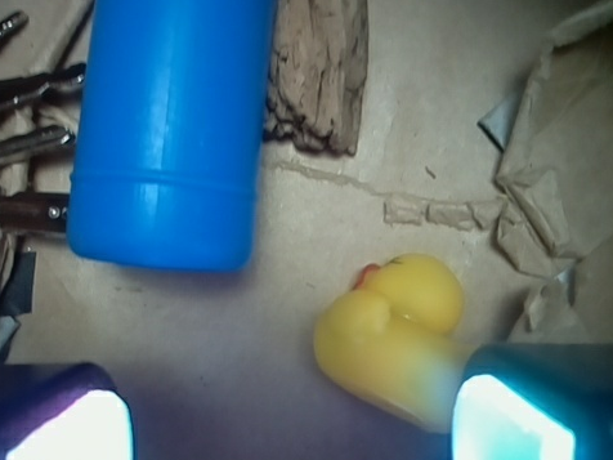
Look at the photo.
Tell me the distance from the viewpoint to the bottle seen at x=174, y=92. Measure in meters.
0.067m
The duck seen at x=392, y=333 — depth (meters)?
0.078m
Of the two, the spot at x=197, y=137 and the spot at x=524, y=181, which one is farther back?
the spot at x=524, y=181
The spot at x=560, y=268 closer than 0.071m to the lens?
no
